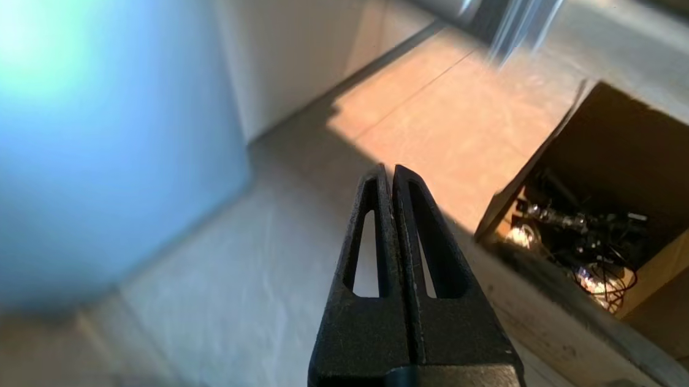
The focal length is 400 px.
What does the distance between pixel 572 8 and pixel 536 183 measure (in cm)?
87.1

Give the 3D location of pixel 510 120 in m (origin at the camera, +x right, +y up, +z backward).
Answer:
(0.614, 0.272, -1.446)

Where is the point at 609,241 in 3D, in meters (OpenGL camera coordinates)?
(0.727, -0.132, -1.059)

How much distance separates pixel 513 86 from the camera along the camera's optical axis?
154.7 centimetres

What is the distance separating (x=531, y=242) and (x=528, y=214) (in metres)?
0.083

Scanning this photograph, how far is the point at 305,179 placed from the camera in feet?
4.120

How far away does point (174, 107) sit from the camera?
0.809m

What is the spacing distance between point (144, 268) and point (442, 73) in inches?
48.94

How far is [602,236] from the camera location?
1.067 meters

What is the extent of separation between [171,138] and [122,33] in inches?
9.92

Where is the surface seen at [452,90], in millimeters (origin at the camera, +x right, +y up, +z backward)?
(415, 397, -1513)

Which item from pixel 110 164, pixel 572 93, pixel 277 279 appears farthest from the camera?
pixel 572 93

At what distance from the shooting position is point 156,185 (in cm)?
90.2

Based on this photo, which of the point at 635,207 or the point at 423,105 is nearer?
the point at 635,207

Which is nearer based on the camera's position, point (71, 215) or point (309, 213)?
point (71, 215)

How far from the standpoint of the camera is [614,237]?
1.066m

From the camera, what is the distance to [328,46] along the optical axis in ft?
3.807

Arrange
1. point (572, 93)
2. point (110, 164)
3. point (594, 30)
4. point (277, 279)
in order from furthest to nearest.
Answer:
point (572, 93)
point (277, 279)
point (110, 164)
point (594, 30)

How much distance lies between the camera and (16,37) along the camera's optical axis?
1.792 feet

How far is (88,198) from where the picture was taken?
79.3cm

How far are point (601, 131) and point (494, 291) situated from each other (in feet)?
1.619

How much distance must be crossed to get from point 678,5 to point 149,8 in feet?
2.301

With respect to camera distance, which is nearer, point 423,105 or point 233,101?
point 233,101
